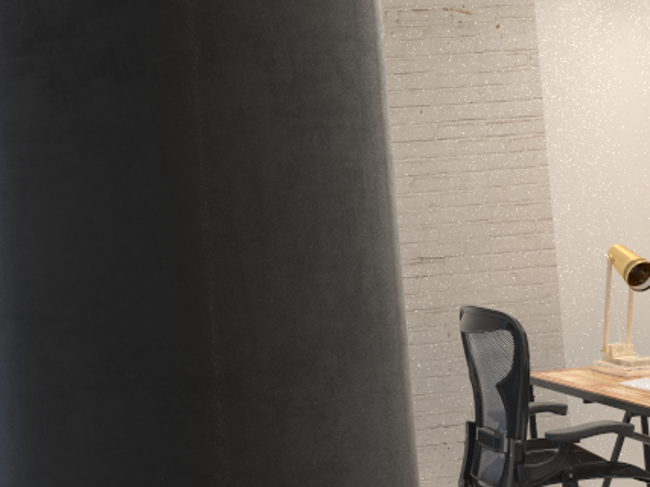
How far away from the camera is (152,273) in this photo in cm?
132

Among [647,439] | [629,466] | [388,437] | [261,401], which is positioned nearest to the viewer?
[261,401]

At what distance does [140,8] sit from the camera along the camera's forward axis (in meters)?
1.32

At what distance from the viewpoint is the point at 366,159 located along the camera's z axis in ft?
4.76

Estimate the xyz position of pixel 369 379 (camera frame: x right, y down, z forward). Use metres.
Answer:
(0.05, 0.14, 1.43)

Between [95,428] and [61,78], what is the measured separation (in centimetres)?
35

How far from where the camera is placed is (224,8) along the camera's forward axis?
133cm

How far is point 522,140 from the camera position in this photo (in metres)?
6.23

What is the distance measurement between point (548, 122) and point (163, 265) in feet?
16.8

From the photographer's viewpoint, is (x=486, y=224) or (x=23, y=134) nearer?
(x=23, y=134)

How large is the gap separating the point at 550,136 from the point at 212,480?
5106 millimetres

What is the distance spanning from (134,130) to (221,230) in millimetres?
131

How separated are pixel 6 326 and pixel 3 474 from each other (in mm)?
153

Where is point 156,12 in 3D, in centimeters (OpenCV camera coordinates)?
(-17, -23, 132)

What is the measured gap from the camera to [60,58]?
133cm

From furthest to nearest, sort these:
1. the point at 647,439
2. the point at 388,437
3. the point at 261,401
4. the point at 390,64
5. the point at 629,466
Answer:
the point at 390,64 → the point at 647,439 → the point at 629,466 → the point at 388,437 → the point at 261,401

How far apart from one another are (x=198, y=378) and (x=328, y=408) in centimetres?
14

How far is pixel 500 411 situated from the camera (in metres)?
4.71

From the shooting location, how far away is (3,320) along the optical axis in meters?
1.38

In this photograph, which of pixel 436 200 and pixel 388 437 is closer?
pixel 388 437

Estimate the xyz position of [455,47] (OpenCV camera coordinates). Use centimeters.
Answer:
(59, -89, 615)

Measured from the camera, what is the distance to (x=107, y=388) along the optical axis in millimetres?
1329

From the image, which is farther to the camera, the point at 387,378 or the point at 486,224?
the point at 486,224
